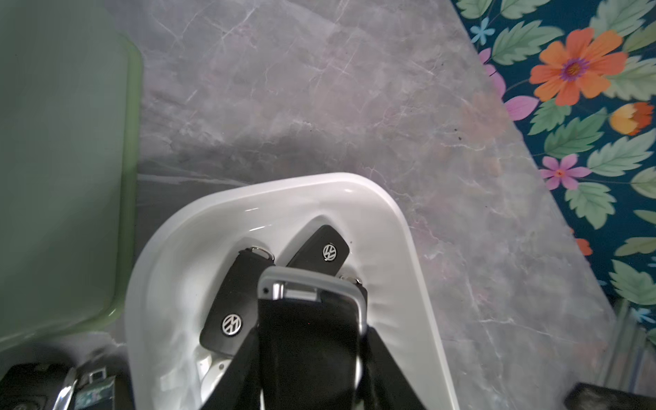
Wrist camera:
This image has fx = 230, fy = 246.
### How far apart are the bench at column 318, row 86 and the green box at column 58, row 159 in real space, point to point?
approx. 20.9 cm

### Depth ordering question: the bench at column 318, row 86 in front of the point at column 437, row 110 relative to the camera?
yep

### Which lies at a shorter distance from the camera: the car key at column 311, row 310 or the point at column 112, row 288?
the car key at column 311, row 310

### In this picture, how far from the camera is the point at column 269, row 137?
approx. 20.6 cm

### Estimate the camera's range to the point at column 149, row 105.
approx. 17.0 cm

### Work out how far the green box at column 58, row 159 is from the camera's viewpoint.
approx. 14.1 cm

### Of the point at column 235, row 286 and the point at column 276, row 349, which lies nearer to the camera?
the point at column 276, row 349

